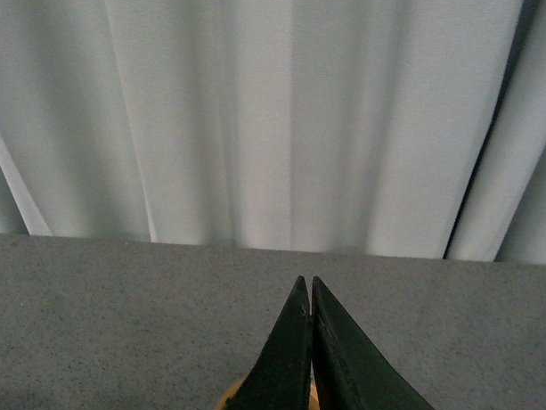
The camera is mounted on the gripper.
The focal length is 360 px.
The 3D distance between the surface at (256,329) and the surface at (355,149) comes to 26.2cm.
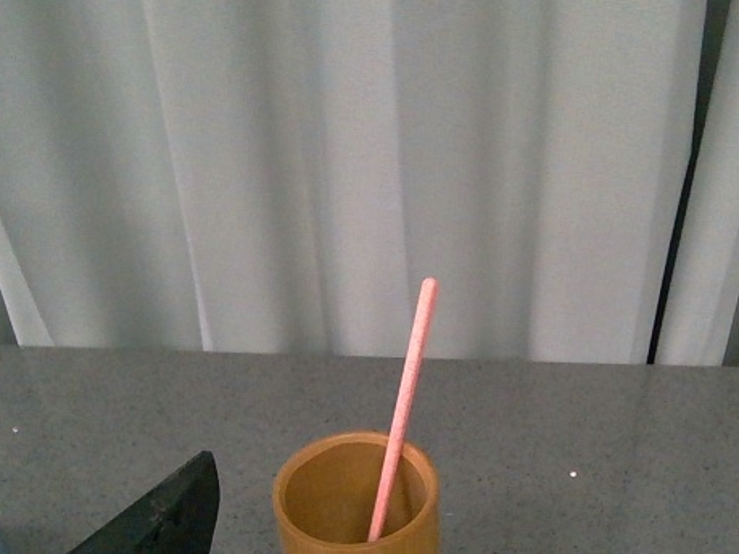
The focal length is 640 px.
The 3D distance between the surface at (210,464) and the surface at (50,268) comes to 63.5cm.
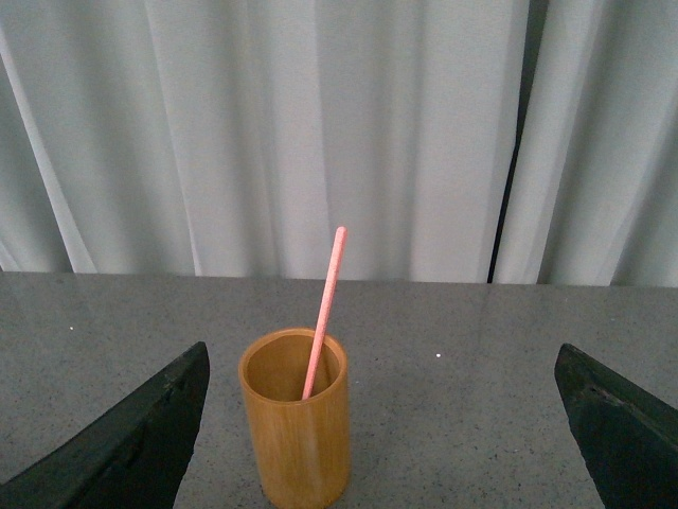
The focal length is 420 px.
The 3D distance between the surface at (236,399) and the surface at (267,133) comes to 33.6cm.
